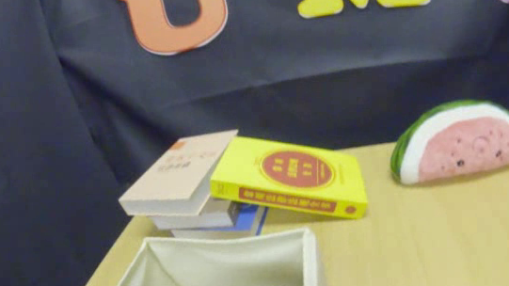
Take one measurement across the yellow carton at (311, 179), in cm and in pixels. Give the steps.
True span ≈ 25.7 cm
Edge pixels: (216, 165), (364, 188)
Span in the image = sqrt((364 - 216)^2 + (188 - 165)^2) = 150 px
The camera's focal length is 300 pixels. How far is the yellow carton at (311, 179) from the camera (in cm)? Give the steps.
Distance from the camera = focal length * true span / span in the image = 300 * 25.7 / 150 = 51.4 cm
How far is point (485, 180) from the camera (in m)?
0.496
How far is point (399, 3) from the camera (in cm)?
61.6
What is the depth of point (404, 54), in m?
0.686
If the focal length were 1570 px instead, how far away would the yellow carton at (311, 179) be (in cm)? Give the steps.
Distance from the camera = focal length * true span / span in the image = 1570 * 25.7 / 150 = 269.0 cm
